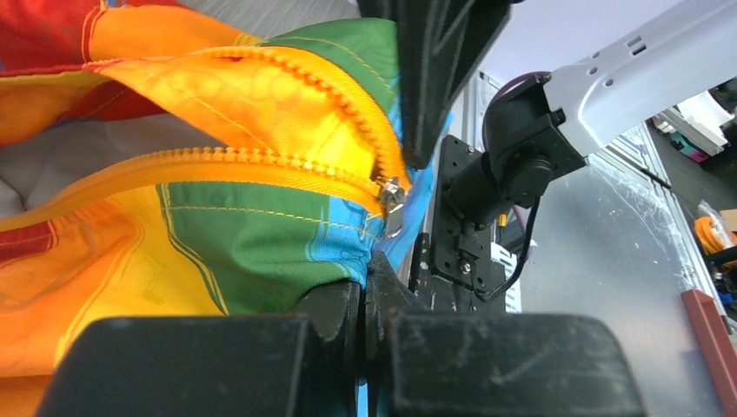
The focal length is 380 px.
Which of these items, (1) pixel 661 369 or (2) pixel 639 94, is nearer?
(2) pixel 639 94

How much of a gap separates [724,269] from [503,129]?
2892 millimetres

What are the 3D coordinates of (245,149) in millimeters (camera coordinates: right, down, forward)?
(-32, -16, 97)

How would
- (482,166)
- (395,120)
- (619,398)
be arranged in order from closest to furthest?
1. (619,398)
2. (395,120)
3. (482,166)

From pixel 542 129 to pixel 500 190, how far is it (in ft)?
0.238

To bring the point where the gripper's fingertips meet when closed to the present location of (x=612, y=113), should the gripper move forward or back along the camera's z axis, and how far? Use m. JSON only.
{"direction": "forward", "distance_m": 0.128}

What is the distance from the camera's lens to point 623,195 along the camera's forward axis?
64.3 centimetres

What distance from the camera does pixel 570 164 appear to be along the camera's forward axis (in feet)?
1.020

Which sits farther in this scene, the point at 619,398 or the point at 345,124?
the point at 345,124

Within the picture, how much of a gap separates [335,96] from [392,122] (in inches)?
0.88

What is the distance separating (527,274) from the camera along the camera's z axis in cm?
42.3

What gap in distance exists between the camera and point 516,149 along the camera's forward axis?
312 millimetres

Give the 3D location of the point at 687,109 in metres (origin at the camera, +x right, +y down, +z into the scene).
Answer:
(0.870, -0.278, 1.009)

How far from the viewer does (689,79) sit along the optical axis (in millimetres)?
251

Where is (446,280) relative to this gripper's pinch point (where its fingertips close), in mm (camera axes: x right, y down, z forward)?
(78, 49, 213)

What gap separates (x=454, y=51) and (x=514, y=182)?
21.2 cm

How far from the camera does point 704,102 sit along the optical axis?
1.017 metres

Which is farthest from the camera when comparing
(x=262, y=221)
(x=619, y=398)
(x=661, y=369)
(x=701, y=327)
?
(x=701, y=327)

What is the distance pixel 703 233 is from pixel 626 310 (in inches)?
118.58

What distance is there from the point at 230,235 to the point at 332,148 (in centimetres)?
3.6

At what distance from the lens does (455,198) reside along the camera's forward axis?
1.306 ft

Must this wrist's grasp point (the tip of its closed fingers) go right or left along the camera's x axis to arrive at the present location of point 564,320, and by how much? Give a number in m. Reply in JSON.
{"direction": "right", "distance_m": 0.020}

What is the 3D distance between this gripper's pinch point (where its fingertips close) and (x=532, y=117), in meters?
0.230

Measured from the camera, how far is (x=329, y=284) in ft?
0.330

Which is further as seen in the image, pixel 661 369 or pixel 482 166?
pixel 661 369

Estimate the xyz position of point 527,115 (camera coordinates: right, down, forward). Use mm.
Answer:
(132, -79, 311)

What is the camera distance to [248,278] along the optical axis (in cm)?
10.1
